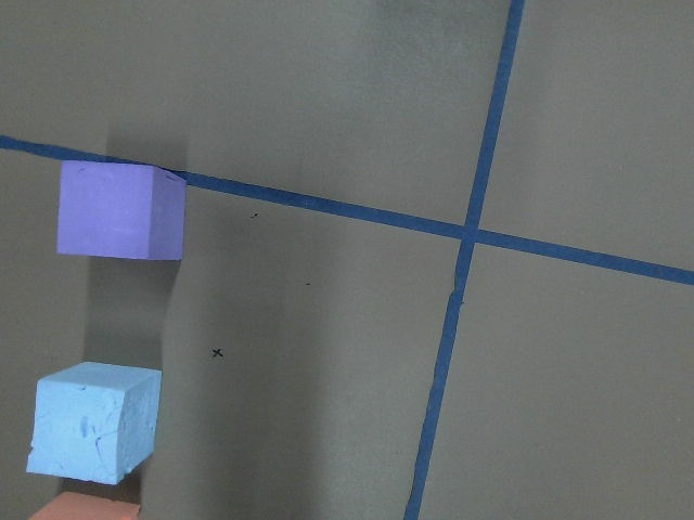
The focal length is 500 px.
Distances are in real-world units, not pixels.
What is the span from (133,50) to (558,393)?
405mm

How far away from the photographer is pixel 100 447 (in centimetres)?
31.2

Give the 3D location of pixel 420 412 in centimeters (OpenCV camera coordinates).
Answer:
(5.3, 11.4, 37.0)

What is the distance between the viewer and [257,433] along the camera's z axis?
14.70 inches

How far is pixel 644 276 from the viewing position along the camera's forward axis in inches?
14.41

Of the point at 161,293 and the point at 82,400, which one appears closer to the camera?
the point at 82,400

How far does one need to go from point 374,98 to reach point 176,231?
0.174 meters

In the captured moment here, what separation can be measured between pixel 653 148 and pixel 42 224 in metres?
0.456

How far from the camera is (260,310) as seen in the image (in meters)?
0.373

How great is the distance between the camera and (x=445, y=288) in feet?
1.212

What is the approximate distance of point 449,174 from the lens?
36.9 centimetres

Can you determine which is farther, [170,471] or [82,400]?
[170,471]

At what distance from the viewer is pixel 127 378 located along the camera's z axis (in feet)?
1.129

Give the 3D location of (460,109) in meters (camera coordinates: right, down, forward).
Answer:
(0.082, -0.109, 0.368)

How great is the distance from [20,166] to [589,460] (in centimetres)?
47.7

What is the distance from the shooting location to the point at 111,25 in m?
0.374

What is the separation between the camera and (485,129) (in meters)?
0.368

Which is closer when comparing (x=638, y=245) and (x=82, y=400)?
(x=82, y=400)

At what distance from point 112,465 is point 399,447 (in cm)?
19.4

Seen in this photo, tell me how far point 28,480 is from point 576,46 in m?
0.522

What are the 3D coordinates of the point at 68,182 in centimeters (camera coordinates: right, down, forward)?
(-17.6, -4.8, 31.6)
